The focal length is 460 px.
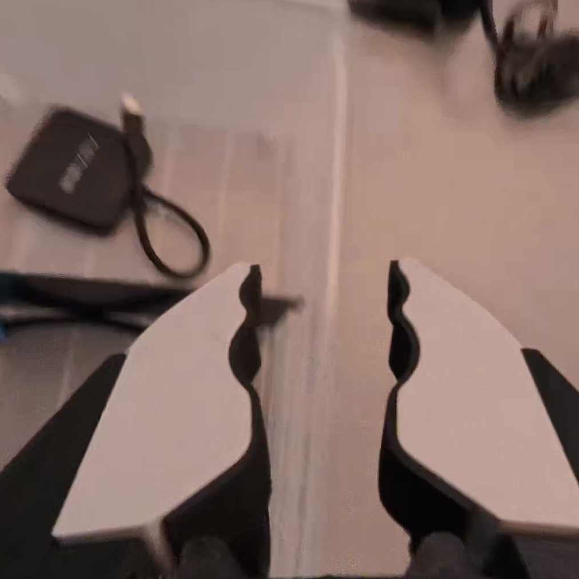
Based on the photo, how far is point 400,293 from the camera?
114 millimetres

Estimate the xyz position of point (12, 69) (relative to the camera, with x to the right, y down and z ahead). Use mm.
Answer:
(-154, -124, 278)

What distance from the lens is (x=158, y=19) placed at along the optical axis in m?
0.24

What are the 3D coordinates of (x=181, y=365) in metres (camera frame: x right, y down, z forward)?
(-0.020, 0.015, 0.092)

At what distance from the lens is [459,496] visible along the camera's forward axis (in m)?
0.06

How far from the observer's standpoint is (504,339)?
0.09m

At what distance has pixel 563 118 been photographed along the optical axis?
1.115 ft

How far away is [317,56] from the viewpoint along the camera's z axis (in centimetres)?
24.7

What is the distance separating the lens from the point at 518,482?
65mm

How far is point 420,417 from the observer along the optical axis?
7.7 cm

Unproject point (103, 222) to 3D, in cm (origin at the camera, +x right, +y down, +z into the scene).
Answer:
(-10.1, -3.7, 26.7)

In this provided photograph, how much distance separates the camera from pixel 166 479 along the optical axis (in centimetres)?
7.1
